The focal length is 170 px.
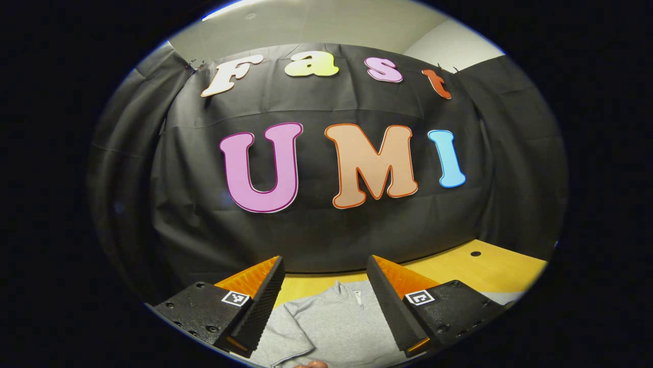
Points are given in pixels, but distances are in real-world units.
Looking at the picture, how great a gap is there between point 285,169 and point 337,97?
15.46 inches

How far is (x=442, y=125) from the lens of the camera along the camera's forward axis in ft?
1.815

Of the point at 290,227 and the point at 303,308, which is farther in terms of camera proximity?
the point at 290,227

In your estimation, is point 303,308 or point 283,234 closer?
point 303,308

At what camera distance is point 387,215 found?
55.0 cm

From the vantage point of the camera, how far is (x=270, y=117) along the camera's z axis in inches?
21.42

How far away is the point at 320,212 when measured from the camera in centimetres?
52.7

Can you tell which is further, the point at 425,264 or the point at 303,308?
the point at 425,264

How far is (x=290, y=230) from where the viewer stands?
52.6cm

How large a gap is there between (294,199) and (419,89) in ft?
2.762

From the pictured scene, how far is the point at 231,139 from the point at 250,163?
0.142m

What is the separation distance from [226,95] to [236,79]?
124mm

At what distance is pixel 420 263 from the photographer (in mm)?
516

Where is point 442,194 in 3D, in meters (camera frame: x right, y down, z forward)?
(0.455, 0.039, 0.525)

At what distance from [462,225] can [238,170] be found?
0.945 meters

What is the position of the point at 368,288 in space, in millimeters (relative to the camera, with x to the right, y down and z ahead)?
(136, 370, 417)

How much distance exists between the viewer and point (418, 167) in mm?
545

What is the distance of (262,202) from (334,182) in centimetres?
25.5

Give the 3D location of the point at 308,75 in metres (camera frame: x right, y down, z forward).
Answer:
(-0.077, -0.565, 0.576)

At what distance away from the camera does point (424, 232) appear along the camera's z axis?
528 millimetres

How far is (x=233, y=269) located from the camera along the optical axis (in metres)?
0.526
